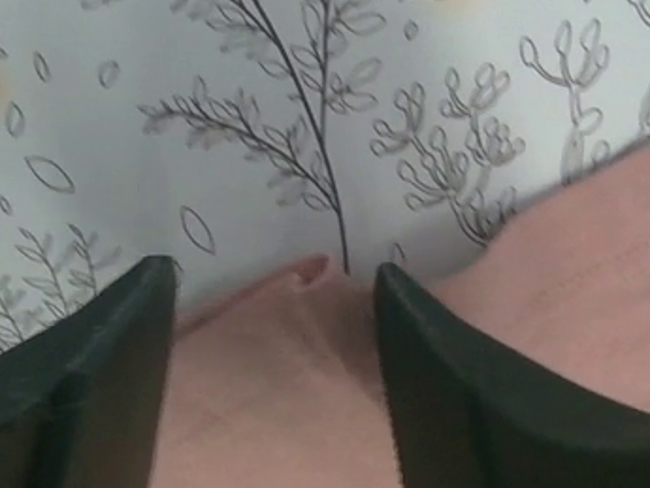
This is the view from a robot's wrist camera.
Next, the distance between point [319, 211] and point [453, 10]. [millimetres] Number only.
48
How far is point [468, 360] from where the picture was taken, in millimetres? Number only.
95
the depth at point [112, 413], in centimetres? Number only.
9.8
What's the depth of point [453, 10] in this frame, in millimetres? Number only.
142
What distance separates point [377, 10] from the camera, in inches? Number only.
5.5
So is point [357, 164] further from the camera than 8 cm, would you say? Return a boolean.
true
